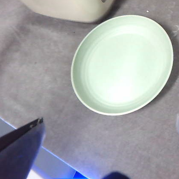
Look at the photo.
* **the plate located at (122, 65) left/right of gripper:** right
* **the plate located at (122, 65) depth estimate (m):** 0.37
